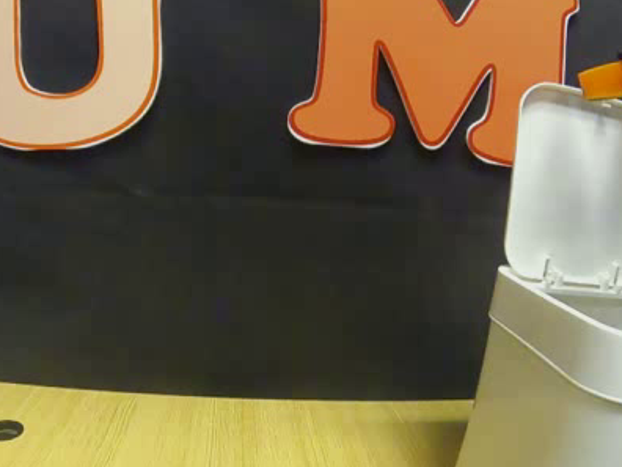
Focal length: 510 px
Input: Looking at this photo, what's the depth of the spot at pixel <123, 242> (m)?
Output: About 0.530 m
Input: What is the distance between the camera and the white bin at <583, 452> (m)?
Output: About 0.280 m
Input: What depth does the camera see the spot at pixel <442, 387> at (m)?
Output: About 0.677 m
Input: How far back is the spot at pixel <476, 228> relative to the spot at pixel <65, 274>, as seen by the camera (m)?
Output: About 0.082 m
Input: Based on this photo, what's the distance between the spot at pixel <442, 387> and the white bin at <583, 452> (m)?
Output: About 0.407 m
